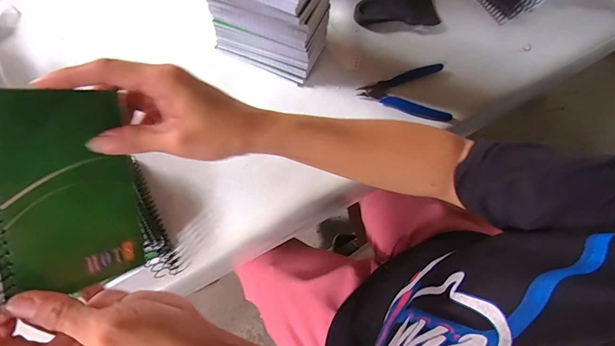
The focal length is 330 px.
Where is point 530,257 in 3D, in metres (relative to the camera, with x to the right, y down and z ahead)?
(0.166, 0.063, 0.248)

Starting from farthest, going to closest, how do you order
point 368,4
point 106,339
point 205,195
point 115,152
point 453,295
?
point 368,4 → point 205,195 → point 453,295 → point 115,152 → point 106,339

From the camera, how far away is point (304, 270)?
516mm

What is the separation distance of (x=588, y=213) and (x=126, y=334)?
29.3 centimetres

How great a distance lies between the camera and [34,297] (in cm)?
18.9

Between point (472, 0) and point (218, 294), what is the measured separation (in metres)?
1.021

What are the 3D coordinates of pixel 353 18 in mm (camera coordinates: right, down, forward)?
(65, -221, 466)

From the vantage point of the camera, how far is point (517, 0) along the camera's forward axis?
481 mm

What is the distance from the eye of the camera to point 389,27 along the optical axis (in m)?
0.466

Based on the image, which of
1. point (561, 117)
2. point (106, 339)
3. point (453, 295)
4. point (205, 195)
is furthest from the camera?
point (561, 117)

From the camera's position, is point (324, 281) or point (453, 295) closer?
point (453, 295)

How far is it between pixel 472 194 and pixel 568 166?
7.1 cm

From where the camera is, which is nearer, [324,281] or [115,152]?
[115,152]

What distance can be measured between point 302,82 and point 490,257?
291mm

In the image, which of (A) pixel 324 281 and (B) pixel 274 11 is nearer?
(B) pixel 274 11

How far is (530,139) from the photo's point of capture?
56.19 inches

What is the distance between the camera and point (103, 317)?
190mm

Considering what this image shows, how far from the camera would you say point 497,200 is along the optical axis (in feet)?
0.887

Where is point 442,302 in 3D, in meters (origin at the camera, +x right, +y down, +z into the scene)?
(0.120, 0.114, 0.296)

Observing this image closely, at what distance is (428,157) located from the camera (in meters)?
0.293

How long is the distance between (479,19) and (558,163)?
33.0cm

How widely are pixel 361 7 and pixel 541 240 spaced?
1.210ft

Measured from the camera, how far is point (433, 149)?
28.9 centimetres
